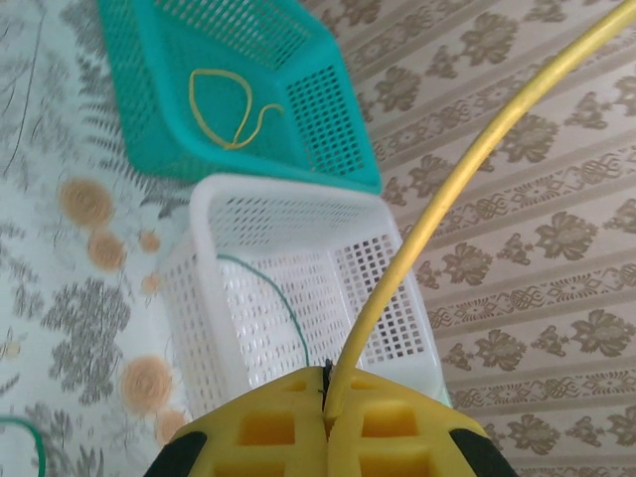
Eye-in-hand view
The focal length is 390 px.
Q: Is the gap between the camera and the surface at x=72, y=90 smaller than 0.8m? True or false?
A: true
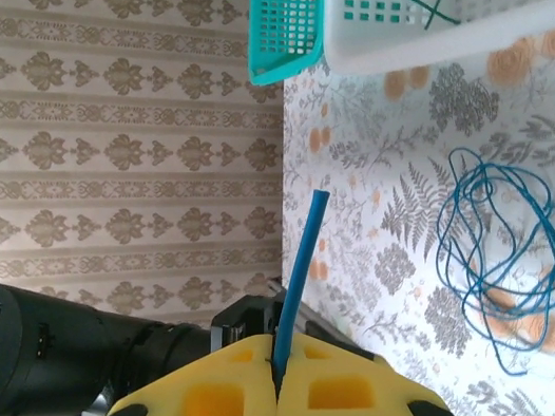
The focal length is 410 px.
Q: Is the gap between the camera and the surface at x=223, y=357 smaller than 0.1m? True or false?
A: true
